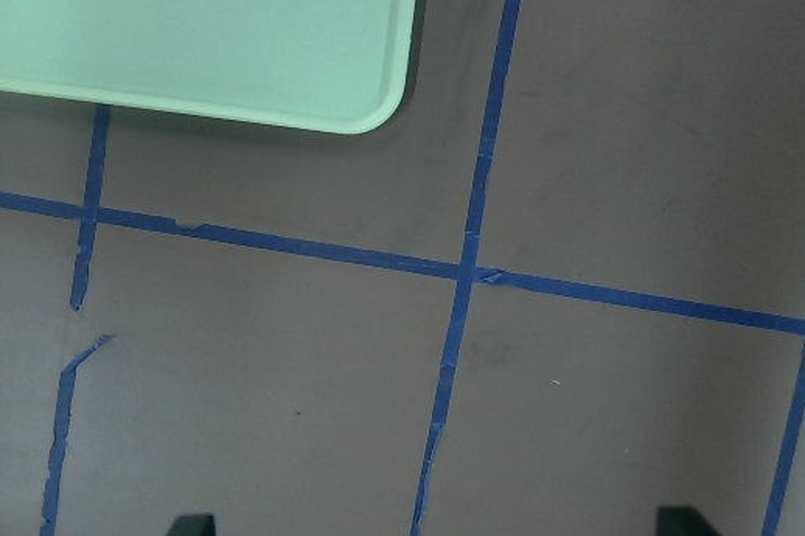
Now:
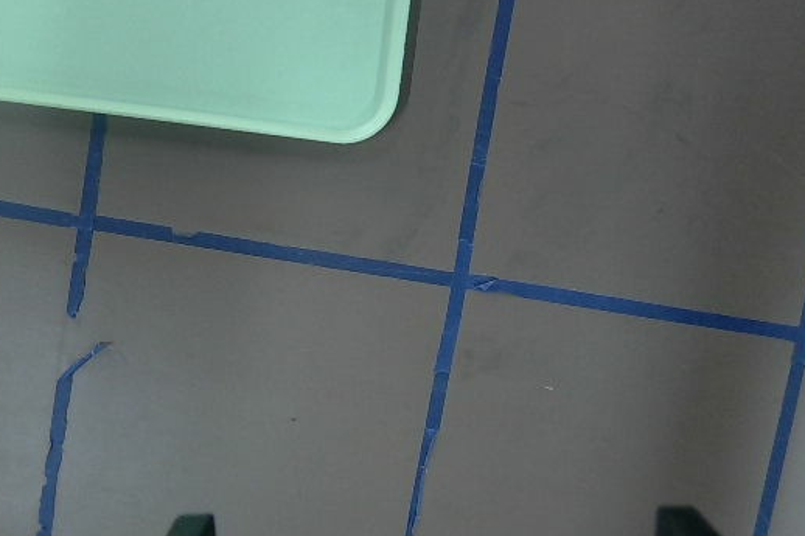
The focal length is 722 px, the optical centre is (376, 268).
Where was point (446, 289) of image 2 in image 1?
[452, 282]
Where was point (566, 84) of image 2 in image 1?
[574, 74]
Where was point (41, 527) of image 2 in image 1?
[44, 520]
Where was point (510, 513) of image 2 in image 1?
[516, 508]
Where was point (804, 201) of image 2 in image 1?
out of view
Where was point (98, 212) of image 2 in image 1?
[102, 203]
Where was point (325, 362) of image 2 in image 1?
[330, 356]
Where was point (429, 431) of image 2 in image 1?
[435, 425]
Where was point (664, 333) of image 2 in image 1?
[673, 327]
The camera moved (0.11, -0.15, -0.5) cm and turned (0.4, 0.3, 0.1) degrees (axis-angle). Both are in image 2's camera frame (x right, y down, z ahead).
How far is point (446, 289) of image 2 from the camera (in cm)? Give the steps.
In image 1: (452, 282)
Lens distortion: small
Without the rotation = (452, 282) rotated by (-0.4, -0.3, -0.1) degrees = (448, 287)
Disparity in x = 448 - 446 = 2 px, too small to triangulate
Depth ≈ 47.5 cm
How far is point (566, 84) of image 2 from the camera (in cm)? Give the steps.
In image 1: (574, 74)
Lens distortion: small
Without the rotation = (574, 74) rotated by (-0.4, -0.3, -0.1) degrees = (569, 79)
Disparity in y = 79 - 84 = -5 px, too small to triangulate
Depth ≈ 46.5 cm
